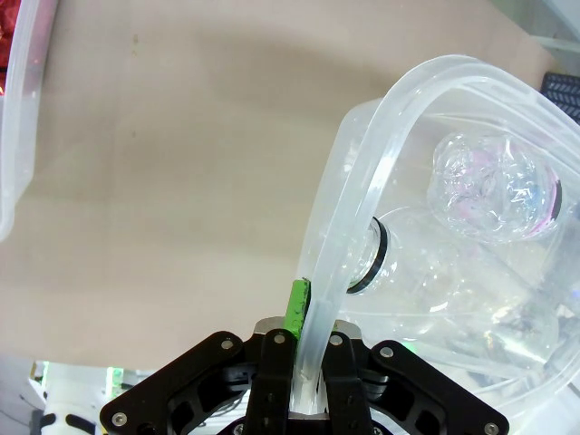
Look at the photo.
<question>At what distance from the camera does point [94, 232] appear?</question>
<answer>31.3 centimetres</answer>
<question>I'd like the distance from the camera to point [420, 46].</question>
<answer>32.1 centimetres</answer>
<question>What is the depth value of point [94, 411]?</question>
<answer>42.8 centimetres</answer>
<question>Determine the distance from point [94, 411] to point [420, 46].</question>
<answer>72.7 centimetres</answer>
